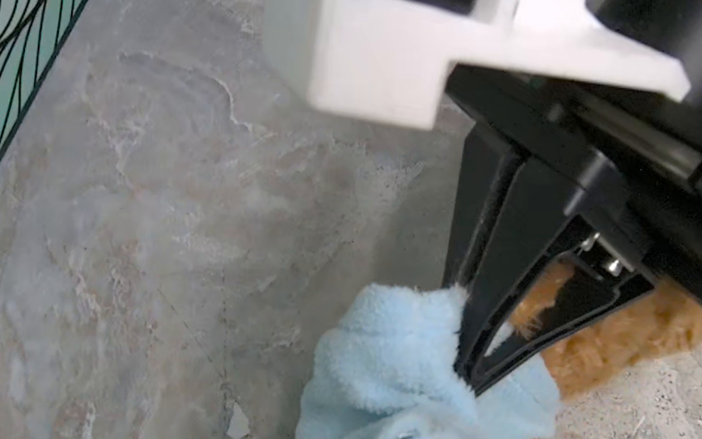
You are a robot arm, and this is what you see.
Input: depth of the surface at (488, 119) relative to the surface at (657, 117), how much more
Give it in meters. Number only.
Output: 0.038
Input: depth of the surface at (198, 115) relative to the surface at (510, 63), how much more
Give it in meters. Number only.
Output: 0.364
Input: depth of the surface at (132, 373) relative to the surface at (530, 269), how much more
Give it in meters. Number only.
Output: 0.240
